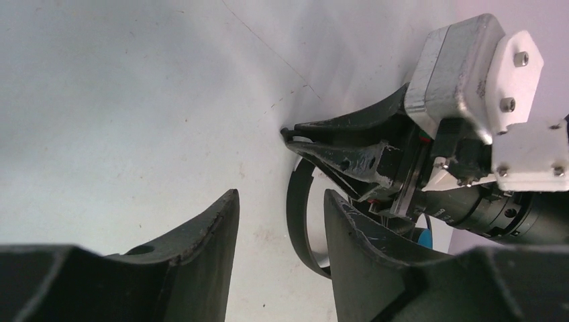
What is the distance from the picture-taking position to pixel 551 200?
16.2 cm

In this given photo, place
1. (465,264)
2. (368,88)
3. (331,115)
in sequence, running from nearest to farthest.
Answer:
(465,264) < (331,115) < (368,88)

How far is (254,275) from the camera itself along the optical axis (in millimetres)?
252

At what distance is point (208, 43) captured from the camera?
194 millimetres

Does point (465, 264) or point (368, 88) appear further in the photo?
point (368, 88)

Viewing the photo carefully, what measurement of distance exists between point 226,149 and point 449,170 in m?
0.147

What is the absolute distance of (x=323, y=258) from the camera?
32.7 cm

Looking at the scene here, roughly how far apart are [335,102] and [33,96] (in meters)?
0.249

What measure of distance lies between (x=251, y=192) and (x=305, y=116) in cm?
9.2

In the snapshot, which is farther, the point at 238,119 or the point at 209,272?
the point at 238,119

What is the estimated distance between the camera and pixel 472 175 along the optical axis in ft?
0.435

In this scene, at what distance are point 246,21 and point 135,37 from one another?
84 mm

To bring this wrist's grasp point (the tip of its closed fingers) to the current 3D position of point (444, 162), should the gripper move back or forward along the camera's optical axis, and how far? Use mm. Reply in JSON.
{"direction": "back", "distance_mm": 24}

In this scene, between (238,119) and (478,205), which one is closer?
(478,205)

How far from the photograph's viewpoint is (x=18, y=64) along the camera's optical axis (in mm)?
128

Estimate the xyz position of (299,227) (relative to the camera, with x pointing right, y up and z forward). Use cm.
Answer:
(1.2, -6.2, 27.1)

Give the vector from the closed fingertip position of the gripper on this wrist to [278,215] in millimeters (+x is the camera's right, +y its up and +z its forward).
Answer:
(-5, -32, 117)

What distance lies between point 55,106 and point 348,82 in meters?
0.267

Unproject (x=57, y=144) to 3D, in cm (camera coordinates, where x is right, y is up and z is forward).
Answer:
(-11.4, 0.9, 14.2)

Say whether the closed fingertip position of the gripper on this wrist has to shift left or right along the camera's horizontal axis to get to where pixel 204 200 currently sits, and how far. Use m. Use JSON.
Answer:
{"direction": "left", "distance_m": 0.056}

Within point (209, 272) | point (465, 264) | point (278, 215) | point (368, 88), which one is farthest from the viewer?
point (368, 88)

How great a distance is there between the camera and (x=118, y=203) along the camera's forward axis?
0.542 feet

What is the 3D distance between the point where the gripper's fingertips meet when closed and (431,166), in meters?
0.080

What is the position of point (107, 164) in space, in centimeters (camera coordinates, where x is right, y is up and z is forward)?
(-9.9, -0.2, 15.9)

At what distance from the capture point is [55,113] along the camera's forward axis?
0.140 meters

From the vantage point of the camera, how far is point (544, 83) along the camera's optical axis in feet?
2.144

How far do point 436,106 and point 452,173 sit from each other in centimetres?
3.6
